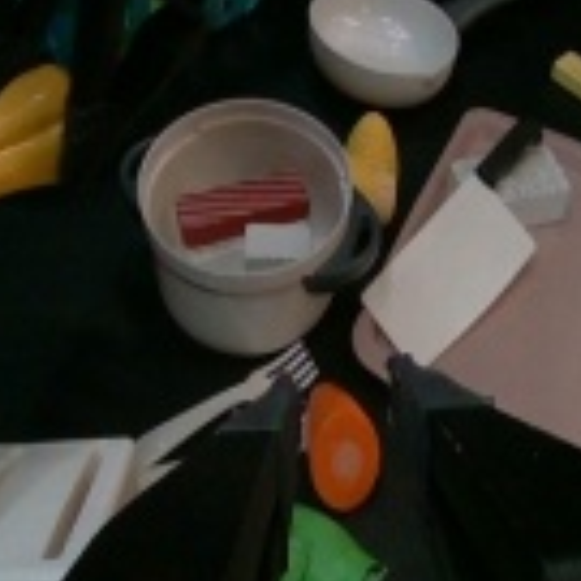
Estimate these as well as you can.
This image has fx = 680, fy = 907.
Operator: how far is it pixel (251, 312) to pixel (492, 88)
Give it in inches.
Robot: In the real scene, pixel (251, 312) and pixel (492, 88) are separated by 10.9 inches, point to point.
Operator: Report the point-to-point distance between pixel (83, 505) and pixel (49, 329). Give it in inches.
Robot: From pixel (83, 505) to pixel (49, 329) it is 8.6 inches.
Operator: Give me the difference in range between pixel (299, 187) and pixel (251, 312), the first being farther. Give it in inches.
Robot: The depth of pixel (299, 187) exceeds that of pixel (251, 312) by 2.0 inches.
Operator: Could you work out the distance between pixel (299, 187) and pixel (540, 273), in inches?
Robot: The distance from pixel (299, 187) to pixel (540, 273) is 5.9 inches.
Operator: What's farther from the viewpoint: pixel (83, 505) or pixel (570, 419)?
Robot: Comparing how far pixel (83, 505) and pixel (570, 419) are from the camera, the farther is pixel (570, 419).
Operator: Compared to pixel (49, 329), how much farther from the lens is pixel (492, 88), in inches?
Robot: Pixel (492, 88) is more remote from the camera than pixel (49, 329) by 5.3 inches.
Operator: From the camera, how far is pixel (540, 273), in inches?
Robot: Looking through the camera, pixel (540, 273) is about 15.7 inches away.
